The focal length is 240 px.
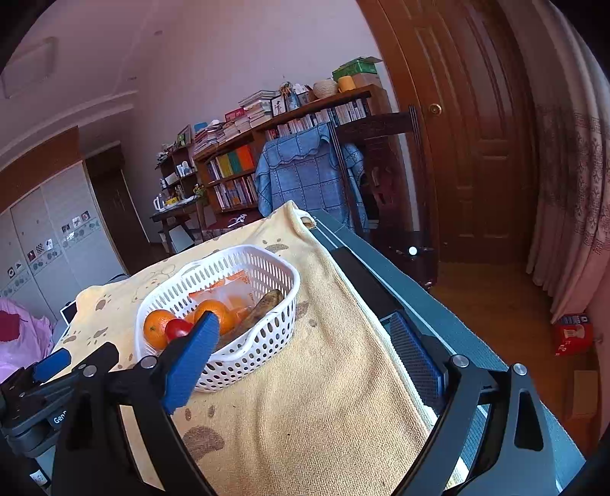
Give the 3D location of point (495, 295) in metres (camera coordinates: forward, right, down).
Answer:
(0.925, 1.029, 0.240)

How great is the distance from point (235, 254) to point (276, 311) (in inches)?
5.90

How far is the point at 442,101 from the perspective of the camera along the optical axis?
34.73 inches

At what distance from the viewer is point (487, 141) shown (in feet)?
2.757

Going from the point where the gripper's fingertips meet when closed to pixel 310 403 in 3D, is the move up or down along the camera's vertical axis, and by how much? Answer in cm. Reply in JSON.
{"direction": "down", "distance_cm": 8.5}

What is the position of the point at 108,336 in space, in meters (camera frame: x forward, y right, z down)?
(0.288, -0.342, 0.152)

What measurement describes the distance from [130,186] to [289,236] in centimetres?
550.3

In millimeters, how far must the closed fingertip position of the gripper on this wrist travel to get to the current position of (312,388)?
89

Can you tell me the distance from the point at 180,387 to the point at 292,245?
35.4 cm

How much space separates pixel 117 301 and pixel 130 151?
463.7 centimetres

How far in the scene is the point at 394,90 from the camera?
0.996 metres

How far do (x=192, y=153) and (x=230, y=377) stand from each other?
8.620ft

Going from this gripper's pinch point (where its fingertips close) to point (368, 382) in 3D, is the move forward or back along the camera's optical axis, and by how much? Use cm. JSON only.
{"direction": "forward", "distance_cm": 3.3}

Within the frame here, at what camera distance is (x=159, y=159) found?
7.908 feet

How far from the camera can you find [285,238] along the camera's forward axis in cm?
44.2

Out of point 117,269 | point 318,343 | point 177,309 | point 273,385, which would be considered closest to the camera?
point 273,385

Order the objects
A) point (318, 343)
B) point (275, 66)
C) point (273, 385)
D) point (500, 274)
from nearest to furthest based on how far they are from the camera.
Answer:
point (273, 385)
point (318, 343)
point (500, 274)
point (275, 66)

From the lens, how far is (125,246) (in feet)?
12.923

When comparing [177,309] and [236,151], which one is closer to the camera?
[177,309]

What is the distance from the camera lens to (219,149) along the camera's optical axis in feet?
5.470

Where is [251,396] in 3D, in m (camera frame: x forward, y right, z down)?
(0.176, -0.045, 0.130)

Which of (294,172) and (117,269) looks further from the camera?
(117,269)

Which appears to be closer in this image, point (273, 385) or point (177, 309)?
point (273, 385)

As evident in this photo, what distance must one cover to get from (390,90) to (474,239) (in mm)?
981

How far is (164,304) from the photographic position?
0.824ft

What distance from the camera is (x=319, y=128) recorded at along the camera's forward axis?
985mm

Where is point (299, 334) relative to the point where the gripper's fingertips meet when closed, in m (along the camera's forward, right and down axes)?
(0.104, -0.004, 0.051)
